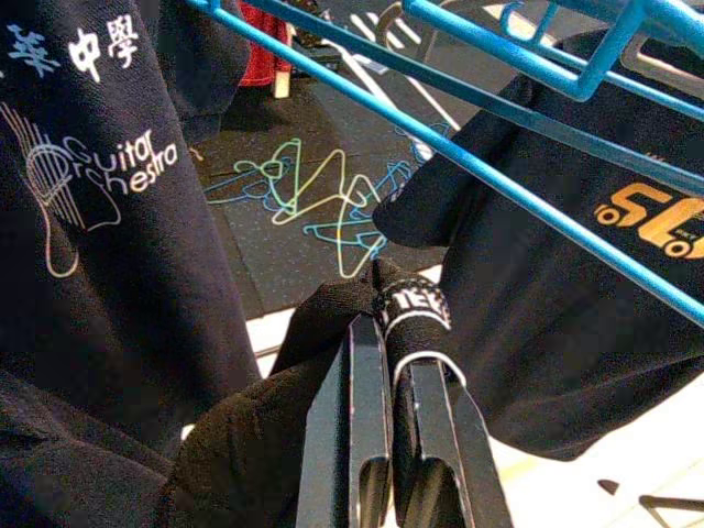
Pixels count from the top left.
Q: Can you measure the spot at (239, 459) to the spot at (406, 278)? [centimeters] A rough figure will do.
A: 6
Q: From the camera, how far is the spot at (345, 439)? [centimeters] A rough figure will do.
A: 7
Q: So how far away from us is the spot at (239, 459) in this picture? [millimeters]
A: 112
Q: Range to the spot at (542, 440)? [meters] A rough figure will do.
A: 0.65
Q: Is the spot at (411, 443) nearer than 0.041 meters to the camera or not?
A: No
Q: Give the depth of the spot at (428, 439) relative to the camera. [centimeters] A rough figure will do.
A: 7
